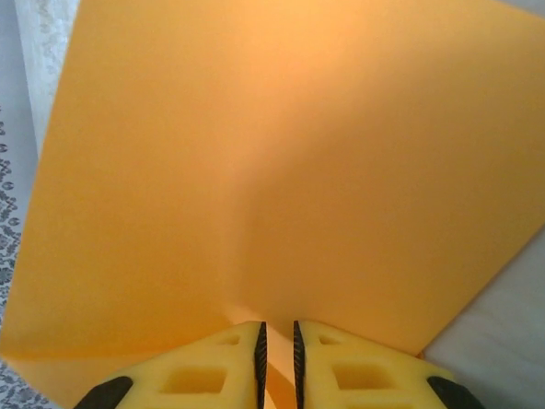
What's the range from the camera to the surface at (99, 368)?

11.9 cm

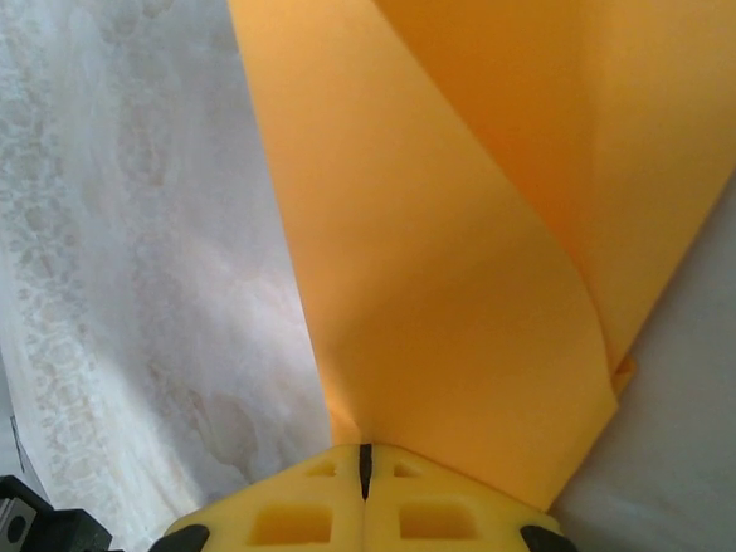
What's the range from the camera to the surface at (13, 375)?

50.2 cm

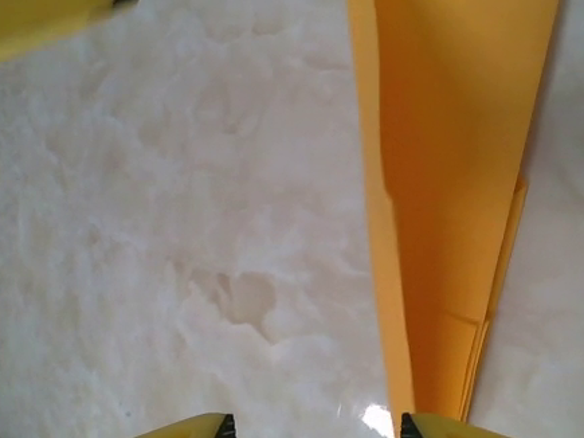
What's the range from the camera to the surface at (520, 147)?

14.8 cm

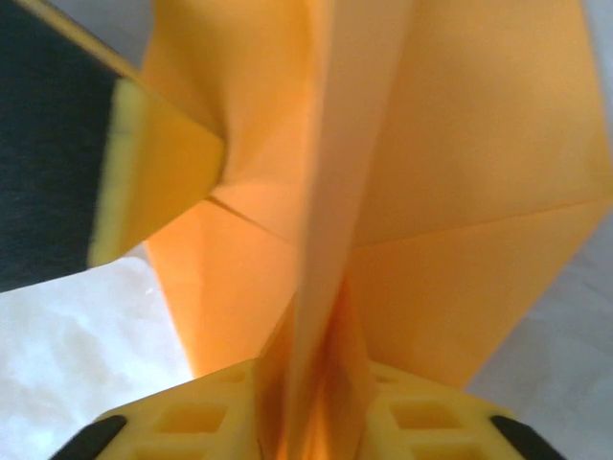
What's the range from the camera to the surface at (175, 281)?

11.3 cm

